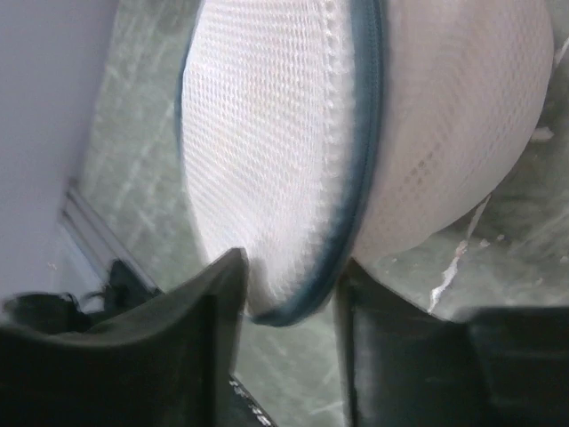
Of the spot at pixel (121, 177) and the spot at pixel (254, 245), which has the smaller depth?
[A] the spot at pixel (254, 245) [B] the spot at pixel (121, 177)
A
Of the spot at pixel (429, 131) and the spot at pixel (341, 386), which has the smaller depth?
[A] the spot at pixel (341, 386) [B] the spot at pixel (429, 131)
B
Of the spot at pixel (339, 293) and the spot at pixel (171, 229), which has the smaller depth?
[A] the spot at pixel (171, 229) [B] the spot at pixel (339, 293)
B
